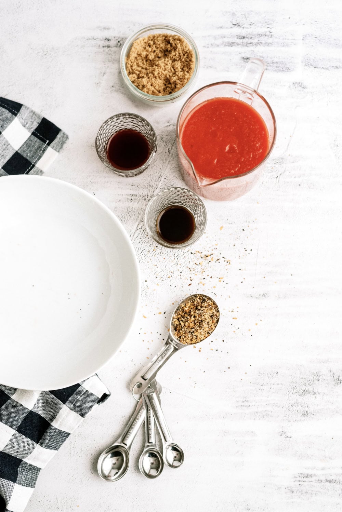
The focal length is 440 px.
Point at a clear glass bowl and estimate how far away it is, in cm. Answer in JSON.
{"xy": [158, 30], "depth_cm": 39.2}
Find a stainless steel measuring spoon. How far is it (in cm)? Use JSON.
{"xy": [166, 350], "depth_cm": 39.1}
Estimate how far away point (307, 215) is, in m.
0.40
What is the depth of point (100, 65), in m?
0.40
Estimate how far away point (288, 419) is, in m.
0.40
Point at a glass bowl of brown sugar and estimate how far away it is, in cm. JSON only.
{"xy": [159, 63], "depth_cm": 38.0}
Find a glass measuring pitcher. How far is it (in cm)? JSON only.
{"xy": [251, 99], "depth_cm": 36.5}
